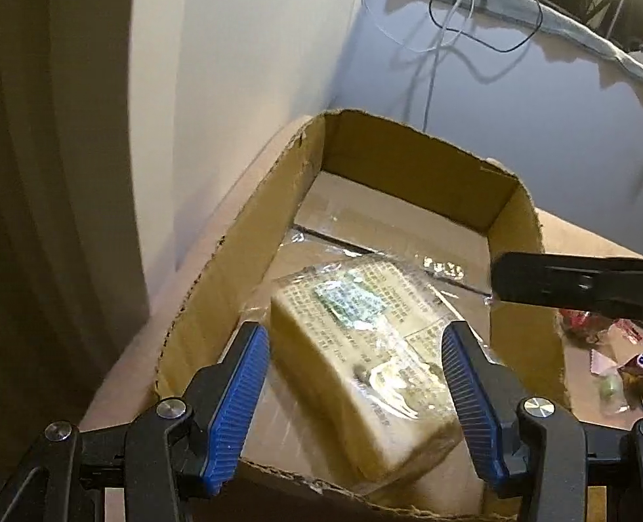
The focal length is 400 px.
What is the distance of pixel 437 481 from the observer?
17.6 cm

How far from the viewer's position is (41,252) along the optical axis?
0.660 ft

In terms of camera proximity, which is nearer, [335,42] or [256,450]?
[256,450]

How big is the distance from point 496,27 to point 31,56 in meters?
0.73

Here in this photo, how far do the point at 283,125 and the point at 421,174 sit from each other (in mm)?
190

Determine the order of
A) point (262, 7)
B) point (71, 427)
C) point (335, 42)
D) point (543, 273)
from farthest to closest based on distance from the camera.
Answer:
point (335, 42), point (262, 7), point (543, 273), point (71, 427)

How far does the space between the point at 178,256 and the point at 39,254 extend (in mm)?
92

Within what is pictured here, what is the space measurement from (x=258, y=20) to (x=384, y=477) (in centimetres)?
26.7

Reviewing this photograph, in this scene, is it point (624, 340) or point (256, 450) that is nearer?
point (256, 450)

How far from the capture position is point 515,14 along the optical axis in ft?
1.83

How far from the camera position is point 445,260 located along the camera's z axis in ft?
0.96

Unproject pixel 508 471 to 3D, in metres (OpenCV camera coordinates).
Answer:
(0.033, 0.040, 0.062)

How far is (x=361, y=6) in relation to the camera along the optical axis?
566 mm

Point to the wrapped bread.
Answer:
[365, 368]

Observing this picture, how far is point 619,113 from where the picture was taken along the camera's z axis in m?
0.61

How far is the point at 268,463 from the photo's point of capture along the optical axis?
0.17 metres

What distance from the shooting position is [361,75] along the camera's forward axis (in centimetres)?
72.6

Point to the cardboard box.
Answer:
(404,158)

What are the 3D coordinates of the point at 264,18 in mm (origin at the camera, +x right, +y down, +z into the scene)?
(-42, -162, 236)
